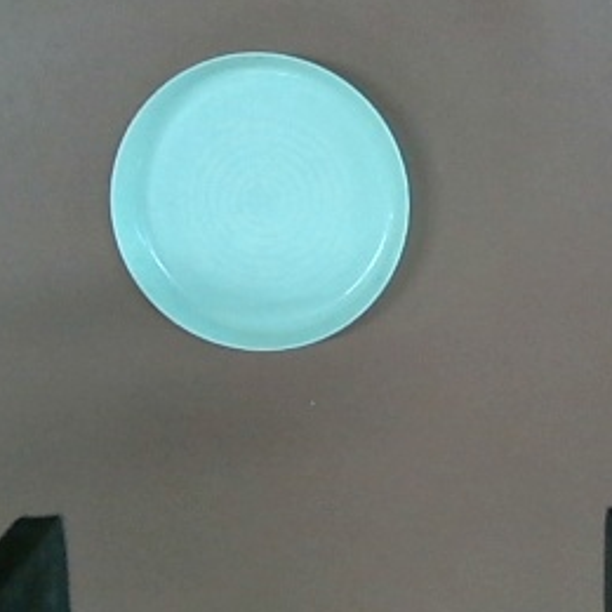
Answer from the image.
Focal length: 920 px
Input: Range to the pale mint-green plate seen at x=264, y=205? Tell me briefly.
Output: Looks like 57.3 cm.
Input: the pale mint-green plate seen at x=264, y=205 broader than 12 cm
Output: Yes.
